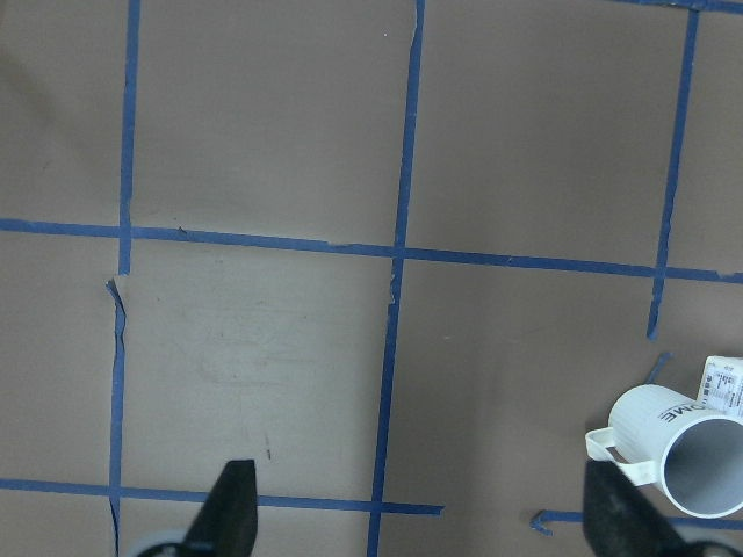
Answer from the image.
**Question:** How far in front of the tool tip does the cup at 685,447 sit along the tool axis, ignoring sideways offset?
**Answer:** 30.8cm.

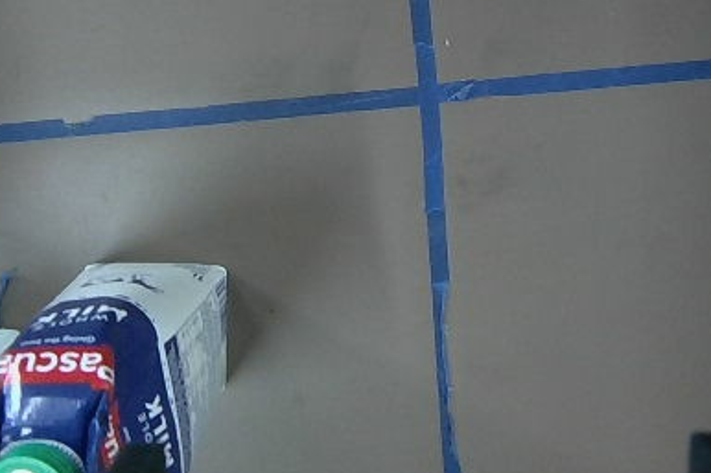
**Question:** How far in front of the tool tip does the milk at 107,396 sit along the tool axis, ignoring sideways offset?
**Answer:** 12.6cm.

